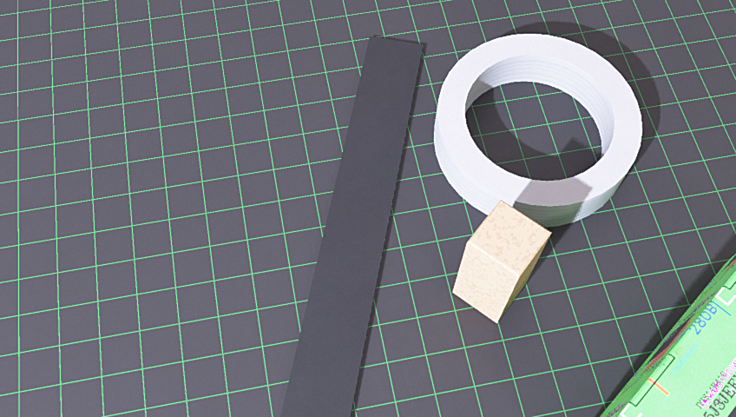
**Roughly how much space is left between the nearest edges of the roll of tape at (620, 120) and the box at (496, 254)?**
~2.2 cm

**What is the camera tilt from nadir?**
~26°

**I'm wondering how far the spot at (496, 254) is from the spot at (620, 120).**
~12.2 cm

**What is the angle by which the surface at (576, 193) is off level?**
~0°

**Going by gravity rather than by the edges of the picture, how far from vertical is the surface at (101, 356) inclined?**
~90°

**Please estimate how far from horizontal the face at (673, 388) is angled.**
~0°

